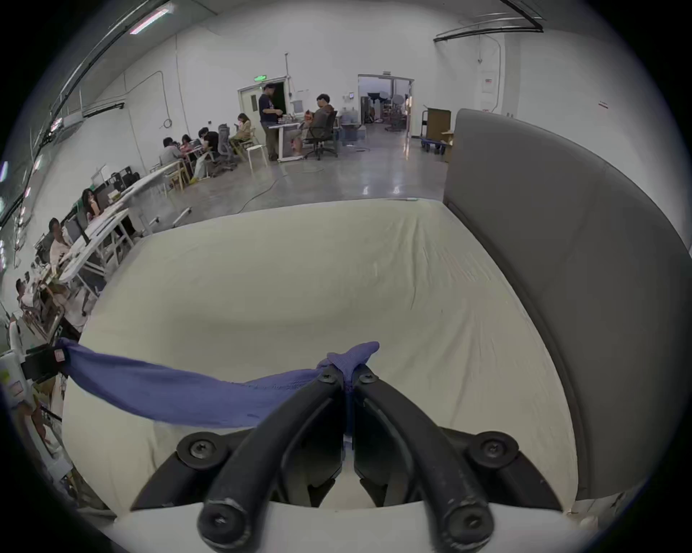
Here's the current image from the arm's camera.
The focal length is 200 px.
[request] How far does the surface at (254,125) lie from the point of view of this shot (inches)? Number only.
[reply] 174.3
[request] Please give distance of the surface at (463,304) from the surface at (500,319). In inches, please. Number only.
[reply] 5.0
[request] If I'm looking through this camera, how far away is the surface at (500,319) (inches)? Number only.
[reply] 18.6
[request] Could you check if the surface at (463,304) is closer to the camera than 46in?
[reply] Yes.
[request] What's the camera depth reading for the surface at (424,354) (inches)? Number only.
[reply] 17.0
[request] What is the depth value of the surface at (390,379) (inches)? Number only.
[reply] 15.7
